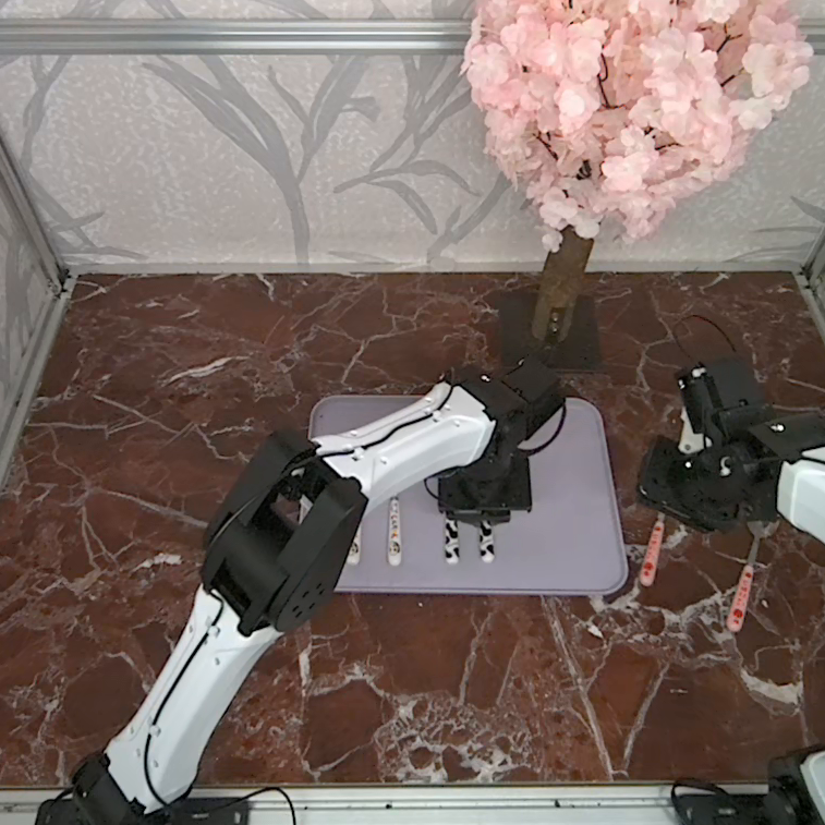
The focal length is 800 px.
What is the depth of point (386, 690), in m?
0.843
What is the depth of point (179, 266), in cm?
126.1
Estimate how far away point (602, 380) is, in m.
1.104
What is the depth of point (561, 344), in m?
1.133
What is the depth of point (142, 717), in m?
0.637
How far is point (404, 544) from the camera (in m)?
0.940
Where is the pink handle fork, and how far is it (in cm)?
(647, 578), 91.0 cm
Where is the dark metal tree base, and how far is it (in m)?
(522, 349), 1.131 m
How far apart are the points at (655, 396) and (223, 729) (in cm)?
67.1
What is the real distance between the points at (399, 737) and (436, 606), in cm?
14.1
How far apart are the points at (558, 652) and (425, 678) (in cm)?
14.7
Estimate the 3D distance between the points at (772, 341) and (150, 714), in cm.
94.0
